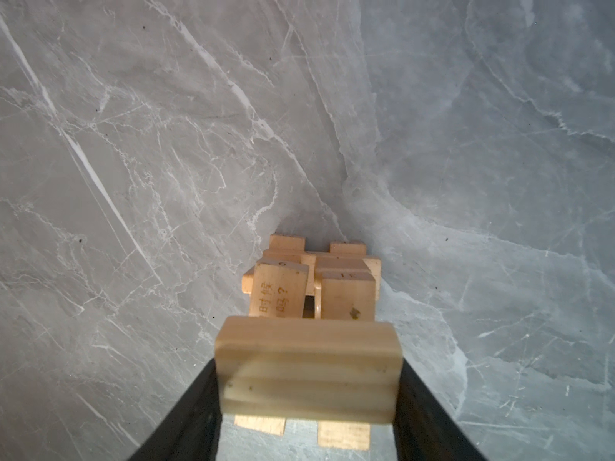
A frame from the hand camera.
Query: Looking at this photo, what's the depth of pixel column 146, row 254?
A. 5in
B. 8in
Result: B. 8in
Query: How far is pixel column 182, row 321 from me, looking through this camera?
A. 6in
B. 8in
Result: B. 8in
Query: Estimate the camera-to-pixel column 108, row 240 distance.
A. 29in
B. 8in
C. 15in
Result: B. 8in
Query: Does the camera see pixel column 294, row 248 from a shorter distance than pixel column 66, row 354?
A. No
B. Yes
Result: B. Yes
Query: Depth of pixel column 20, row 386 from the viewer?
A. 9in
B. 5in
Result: A. 9in
